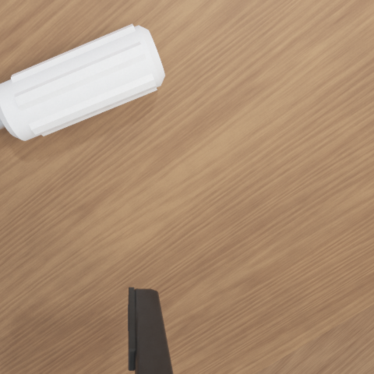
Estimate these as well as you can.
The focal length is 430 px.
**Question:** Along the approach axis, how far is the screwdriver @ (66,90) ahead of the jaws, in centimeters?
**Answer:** 7.9

